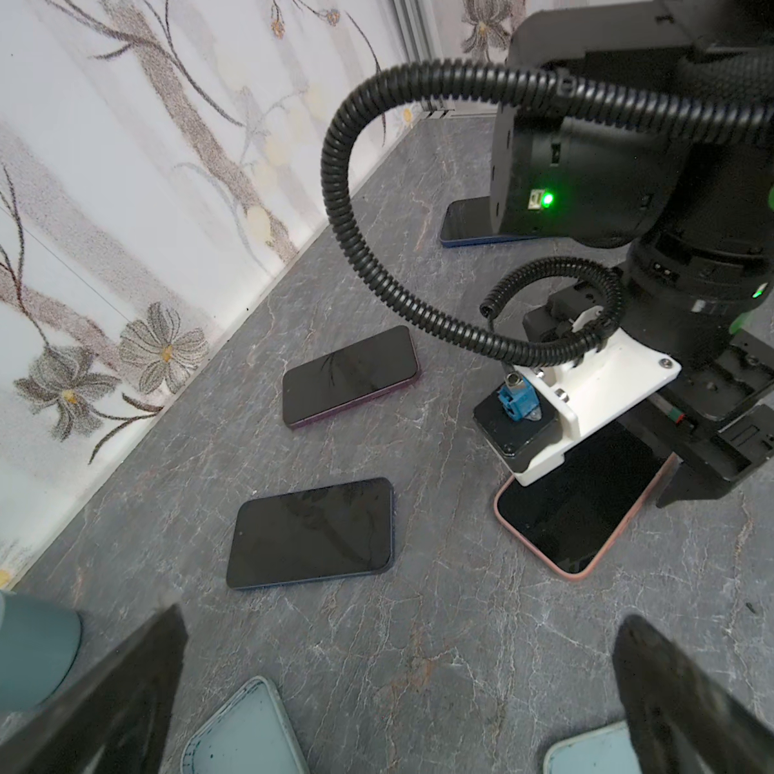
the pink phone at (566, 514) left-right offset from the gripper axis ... Right 11.7 centimeters
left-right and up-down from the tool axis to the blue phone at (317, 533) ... Left 6.3 centimeters, down 17.3 centimeters
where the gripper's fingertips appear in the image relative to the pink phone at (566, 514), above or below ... Below
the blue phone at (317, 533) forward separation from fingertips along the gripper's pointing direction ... 20.3 centimeters
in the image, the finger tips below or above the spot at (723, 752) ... Above
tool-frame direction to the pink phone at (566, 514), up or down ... Down
